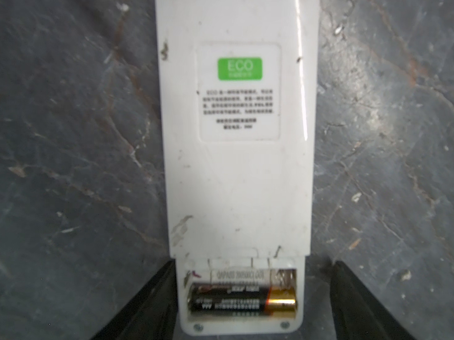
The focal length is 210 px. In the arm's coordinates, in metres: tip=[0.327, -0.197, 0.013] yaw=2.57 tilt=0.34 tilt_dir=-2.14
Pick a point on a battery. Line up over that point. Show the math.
Battery: at (243, 302)
Where the gripper would land: (253, 274)
Gap right in the image ≈ -0.005 m
Gap up in the image ≈ -0.005 m
Image right, in the arm's axes = (cos(yaw), sin(yaw)) = (cos(2.57), sin(2.57)) = (-0.841, 0.541)
Image up, in the arm's axes = (-sin(yaw), cos(yaw)) = (-0.541, -0.841)
Move = gap right × image right + gap up × image up = -0.005 × (-0.841, 0.541) + (-0.005) × (-0.541, -0.841) = (0.007, 0.001) m
New position = tip + move = (0.327, -0.197) + (0.007, 0.001) = (0.334, -0.196) m
Length of the move = √(0.007² + 0.001²) = 0.007 m
Lined up before the move (within 0.02 m)? 0.007 < 0.02, so yes
